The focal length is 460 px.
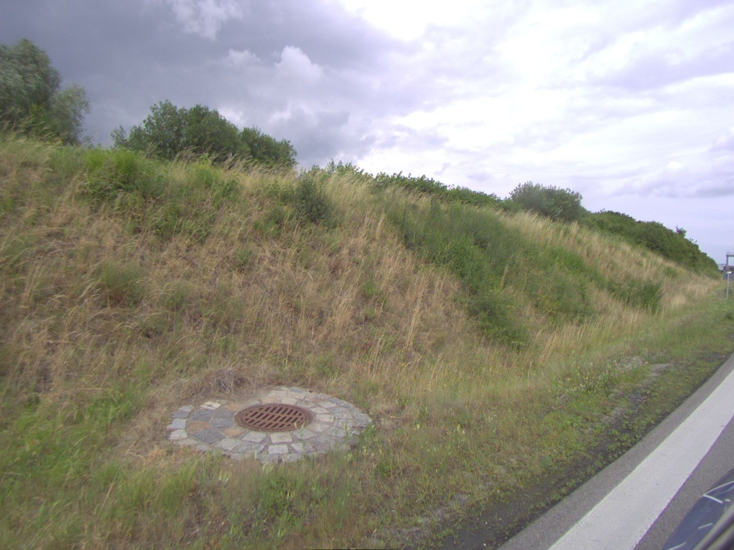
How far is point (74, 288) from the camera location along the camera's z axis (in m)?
5.71

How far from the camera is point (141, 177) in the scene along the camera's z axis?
852 centimetres

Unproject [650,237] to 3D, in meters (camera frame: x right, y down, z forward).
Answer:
(31.56, -4.05, 51.86)

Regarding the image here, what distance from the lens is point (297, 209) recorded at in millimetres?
10194

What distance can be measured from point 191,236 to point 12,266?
2.79 meters

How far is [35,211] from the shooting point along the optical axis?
22.2 ft

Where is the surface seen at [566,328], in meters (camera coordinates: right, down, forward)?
(5.26, 1.35, 12.22)

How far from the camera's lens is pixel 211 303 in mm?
6751

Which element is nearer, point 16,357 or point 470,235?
point 16,357

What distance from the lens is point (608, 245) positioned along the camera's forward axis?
29368 millimetres

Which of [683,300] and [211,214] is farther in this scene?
[683,300]

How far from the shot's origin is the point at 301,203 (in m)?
10.7

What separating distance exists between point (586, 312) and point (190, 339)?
12.3m

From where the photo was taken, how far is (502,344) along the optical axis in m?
9.92

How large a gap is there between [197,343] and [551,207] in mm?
50549

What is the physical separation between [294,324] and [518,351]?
4913 millimetres

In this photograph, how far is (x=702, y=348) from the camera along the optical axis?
9099 millimetres

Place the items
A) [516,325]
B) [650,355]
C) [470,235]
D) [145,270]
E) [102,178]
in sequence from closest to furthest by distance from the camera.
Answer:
1. [145,270]
2. [102,178]
3. [650,355]
4. [516,325]
5. [470,235]

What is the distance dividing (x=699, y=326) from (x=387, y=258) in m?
8.46

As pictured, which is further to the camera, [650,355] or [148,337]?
[650,355]

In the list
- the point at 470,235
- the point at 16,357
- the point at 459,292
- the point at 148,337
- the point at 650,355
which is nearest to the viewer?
the point at 16,357

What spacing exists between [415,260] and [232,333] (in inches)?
246

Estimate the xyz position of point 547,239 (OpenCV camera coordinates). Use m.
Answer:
(8.80, -1.70, 22.52)
